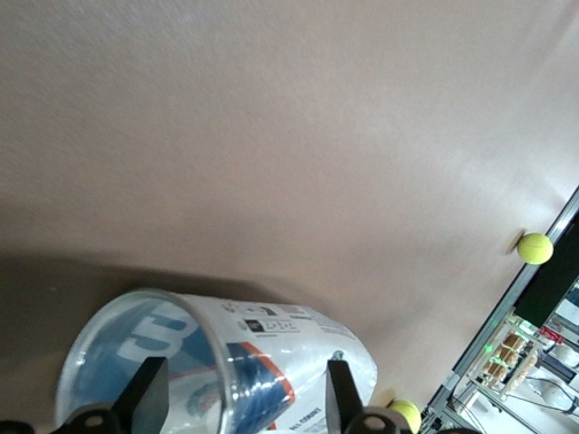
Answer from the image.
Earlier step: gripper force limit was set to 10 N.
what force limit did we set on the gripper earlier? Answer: The gripper force limit was set to 10 N.
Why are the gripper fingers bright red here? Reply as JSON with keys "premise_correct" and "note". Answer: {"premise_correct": false, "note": "The gripper fingers are black, not red."}
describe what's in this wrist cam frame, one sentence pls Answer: A clear plastic container with a printed label lies on its side between the gripper fingers on a tan surface, with two yellow-green balls nearby and some equipment past the table edge.
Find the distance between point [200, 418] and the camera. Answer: Around 17.2 cm.
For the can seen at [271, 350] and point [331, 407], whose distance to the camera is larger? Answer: Probably the can seen at [271, 350].
